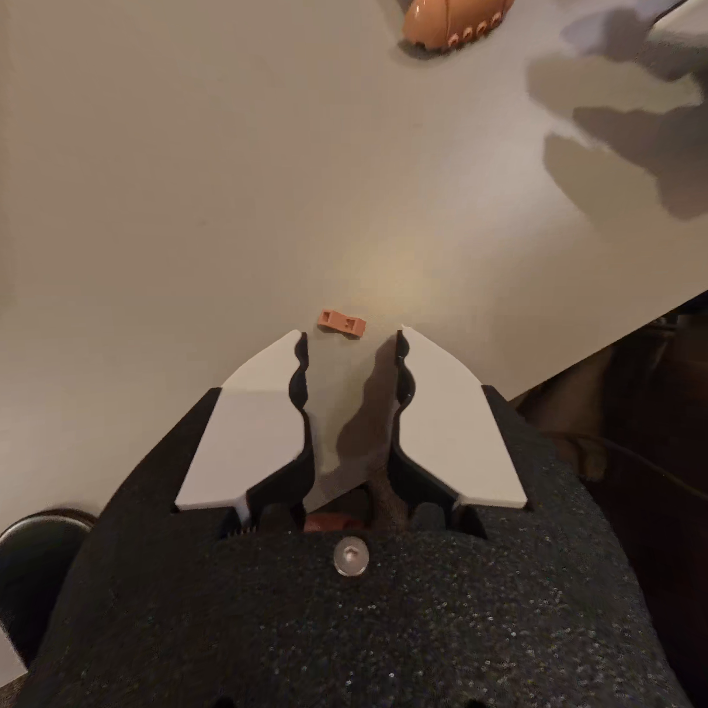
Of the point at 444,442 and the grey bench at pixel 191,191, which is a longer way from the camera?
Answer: the grey bench at pixel 191,191
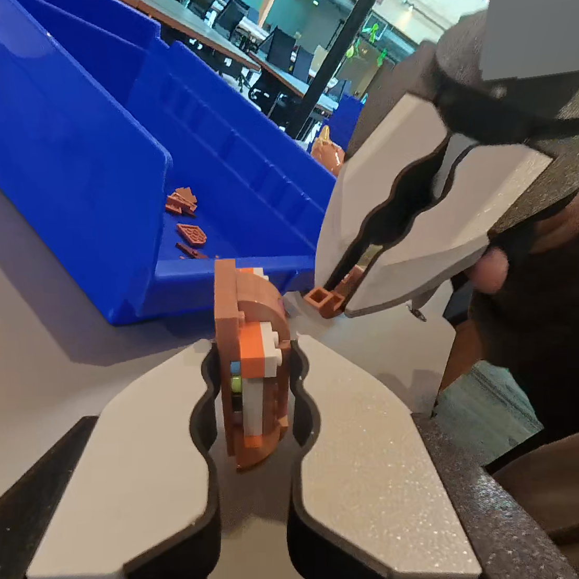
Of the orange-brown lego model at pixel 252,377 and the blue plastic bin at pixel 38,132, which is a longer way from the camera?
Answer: the blue plastic bin
